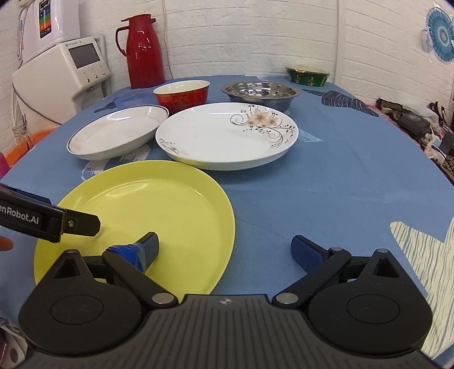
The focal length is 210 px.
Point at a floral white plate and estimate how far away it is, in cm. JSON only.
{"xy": [227, 136], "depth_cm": 29.4}
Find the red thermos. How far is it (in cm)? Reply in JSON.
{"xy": [145, 51], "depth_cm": 60.7}
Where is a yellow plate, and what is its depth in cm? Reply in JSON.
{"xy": [147, 216], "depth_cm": 18.1}
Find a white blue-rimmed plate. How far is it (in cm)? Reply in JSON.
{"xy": [116, 133], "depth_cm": 32.0}
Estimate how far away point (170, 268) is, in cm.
14.1
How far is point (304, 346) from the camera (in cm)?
3.6
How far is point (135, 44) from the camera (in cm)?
58.5
